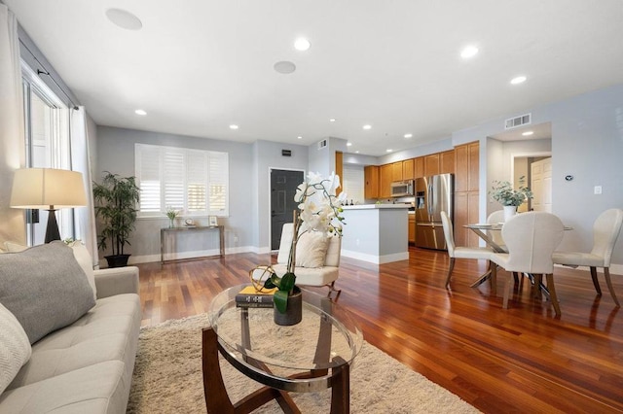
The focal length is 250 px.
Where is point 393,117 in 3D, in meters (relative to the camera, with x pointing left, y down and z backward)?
(-1.47, -1.61, -4.48)

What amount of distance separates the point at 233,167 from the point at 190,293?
3461 mm

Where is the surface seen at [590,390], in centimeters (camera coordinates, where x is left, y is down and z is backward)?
(-153, 101, -138)

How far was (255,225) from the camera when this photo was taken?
5941mm

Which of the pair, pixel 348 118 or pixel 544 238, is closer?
pixel 544 238

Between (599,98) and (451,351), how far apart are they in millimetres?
4410

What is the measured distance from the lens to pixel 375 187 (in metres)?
7.90

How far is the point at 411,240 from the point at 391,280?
3.77 meters

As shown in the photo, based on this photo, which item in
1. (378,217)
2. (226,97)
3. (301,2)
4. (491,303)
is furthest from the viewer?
(378,217)

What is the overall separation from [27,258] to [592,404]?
2902 millimetres

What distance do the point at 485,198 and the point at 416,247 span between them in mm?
2140

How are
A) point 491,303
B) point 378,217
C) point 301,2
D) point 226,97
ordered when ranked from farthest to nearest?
point 378,217, point 226,97, point 491,303, point 301,2

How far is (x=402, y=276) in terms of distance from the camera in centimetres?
368

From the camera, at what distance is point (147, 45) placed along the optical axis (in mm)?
2420

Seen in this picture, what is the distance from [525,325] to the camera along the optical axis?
2129 mm

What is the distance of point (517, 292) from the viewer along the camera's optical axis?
296 centimetres

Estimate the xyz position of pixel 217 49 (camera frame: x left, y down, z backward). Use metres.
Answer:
(0.94, -1.58, -2.50)

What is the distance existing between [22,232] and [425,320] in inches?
135

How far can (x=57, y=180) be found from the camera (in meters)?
1.93

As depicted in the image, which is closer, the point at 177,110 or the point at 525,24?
the point at 525,24

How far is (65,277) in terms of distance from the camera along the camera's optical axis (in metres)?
1.30

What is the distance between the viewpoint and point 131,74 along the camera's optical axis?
293 centimetres
